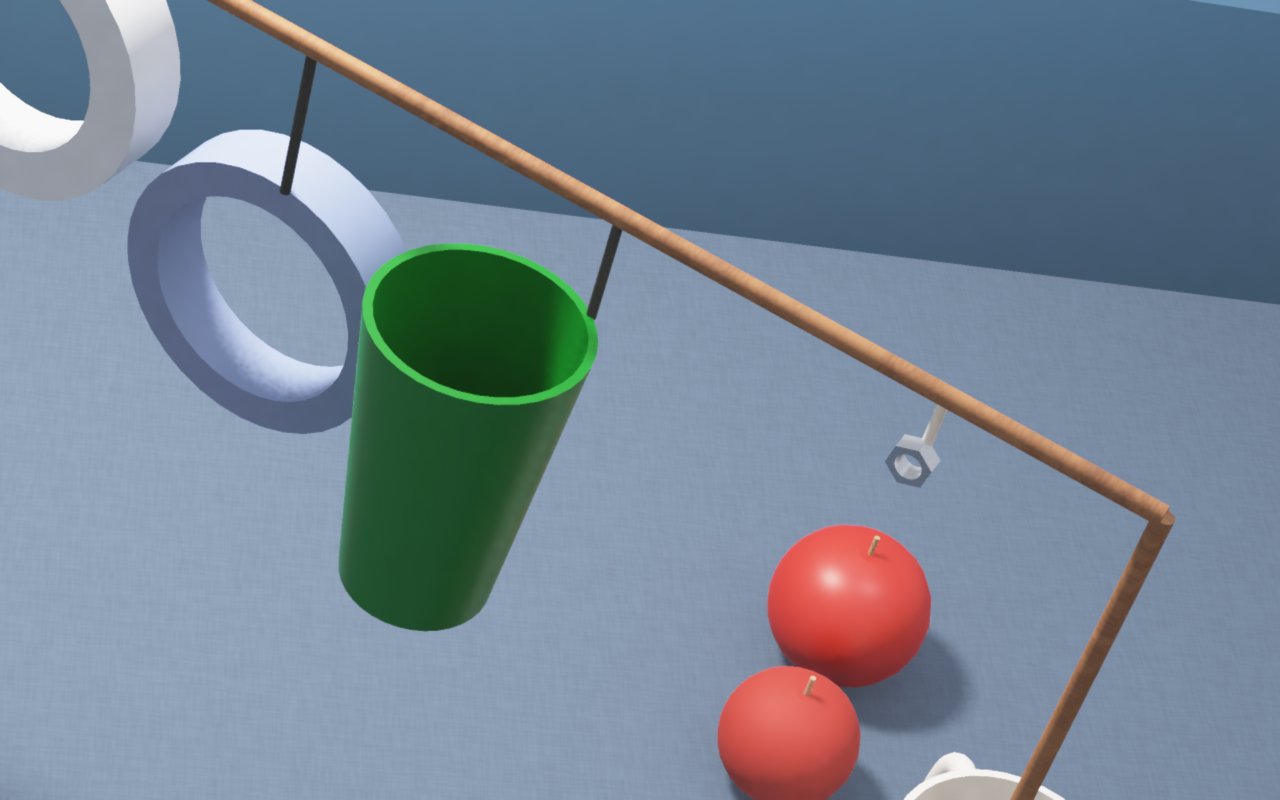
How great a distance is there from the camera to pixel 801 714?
47.40 inches

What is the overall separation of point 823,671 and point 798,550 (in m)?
0.054

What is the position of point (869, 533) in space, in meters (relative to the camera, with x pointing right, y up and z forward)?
(0.101, -0.059, 1.279)

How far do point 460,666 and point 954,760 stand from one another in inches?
9.00

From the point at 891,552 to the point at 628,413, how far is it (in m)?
0.182

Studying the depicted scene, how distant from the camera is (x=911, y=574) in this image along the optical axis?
1.270 m

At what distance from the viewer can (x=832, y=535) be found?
127.6 cm

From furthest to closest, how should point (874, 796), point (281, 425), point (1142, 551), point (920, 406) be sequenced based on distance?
point (920, 406) > point (874, 796) > point (281, 425) > point (1142, 551)

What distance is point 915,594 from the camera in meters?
1.267

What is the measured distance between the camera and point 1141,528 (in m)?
1.426

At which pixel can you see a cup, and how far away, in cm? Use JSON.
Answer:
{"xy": [446, 445], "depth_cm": 85.4}

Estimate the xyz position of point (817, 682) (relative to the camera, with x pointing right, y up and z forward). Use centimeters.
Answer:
(7.4, -11.8, 122.0)

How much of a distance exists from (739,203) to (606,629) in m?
0.437

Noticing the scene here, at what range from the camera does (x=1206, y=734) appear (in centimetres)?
133.1

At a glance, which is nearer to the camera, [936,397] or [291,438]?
[936,397]

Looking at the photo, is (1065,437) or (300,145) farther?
(1065,437)

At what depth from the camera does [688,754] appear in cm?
124.7

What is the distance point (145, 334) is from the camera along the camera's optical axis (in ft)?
4.460
